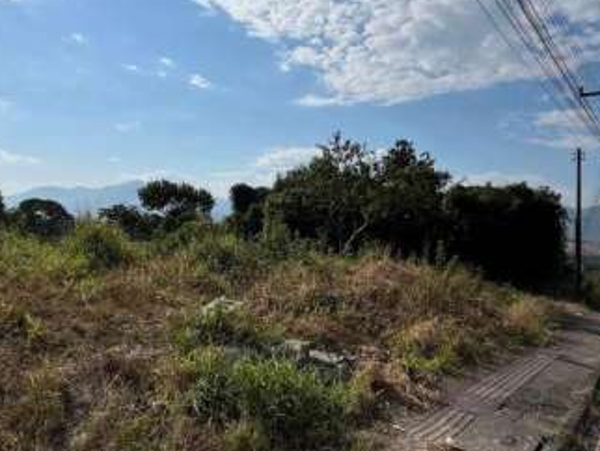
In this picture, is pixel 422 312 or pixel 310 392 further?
pixel 422 312

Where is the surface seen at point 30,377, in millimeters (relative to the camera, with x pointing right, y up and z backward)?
(-2136, -1203, -4588)

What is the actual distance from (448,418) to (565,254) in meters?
25.6

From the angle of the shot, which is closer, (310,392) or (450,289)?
(310,392)

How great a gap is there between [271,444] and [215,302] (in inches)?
107

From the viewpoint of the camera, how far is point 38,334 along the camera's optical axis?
5737mm

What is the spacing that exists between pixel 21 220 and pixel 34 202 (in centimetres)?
1284

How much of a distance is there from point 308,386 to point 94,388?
172cm

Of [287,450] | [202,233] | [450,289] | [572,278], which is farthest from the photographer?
[572,278]

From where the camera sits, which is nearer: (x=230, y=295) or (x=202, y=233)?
(x=230, y=295)

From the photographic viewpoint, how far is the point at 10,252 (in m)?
9.59

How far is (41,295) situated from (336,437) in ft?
15.9

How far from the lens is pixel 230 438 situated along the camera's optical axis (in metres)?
3.58

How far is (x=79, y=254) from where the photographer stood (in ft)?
31.0

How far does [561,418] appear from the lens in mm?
4911

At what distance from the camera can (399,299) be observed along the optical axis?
8.06m

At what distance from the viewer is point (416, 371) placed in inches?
219

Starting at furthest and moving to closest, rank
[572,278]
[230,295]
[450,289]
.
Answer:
1. [572,278]
2. [450,289]
3. [230,295]

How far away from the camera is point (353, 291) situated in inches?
309

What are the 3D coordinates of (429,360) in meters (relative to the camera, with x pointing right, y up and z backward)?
(1.38, -1.43, -6.01)

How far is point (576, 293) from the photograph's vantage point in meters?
25.9

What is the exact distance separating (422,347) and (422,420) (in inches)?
74.0

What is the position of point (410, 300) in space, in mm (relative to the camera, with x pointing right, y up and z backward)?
(1600, -1082, -8083)
